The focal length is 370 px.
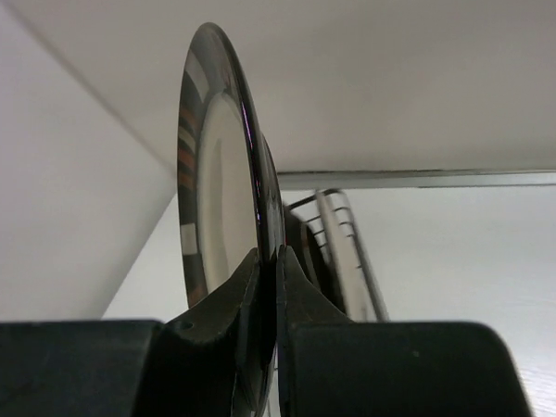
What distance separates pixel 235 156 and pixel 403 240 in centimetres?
40.8

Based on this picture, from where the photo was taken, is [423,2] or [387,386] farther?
[423,2]

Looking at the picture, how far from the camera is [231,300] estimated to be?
0.090m

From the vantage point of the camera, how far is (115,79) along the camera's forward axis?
712 millimetres

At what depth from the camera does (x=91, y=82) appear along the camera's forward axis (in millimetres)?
744

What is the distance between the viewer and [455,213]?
0.545 m

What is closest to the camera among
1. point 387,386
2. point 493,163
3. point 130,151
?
point 387,386

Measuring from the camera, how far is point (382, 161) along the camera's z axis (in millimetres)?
653

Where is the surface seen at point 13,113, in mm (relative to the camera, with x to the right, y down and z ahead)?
(-464, -167, 645)

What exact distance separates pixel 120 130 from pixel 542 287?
815 mm

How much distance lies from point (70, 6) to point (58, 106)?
189mm

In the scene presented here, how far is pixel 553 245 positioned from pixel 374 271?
0.758 feet

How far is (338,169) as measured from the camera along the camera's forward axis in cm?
71.1

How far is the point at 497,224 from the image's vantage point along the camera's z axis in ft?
1.661

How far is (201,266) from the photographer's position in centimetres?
28.4

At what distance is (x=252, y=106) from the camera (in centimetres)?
14.4

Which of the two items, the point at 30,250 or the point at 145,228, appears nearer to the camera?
the point at 30,250

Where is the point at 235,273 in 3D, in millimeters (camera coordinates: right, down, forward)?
(-13, 20, 111)

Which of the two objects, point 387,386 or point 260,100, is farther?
point 260,100

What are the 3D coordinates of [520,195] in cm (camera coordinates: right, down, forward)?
(35.2, -1.9, 51.9)

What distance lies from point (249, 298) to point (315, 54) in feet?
1.635

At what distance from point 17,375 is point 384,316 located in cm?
50.3

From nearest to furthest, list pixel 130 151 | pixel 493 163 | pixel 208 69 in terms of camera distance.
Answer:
pixel 208 69
pixel 493 163
pixel 130 151
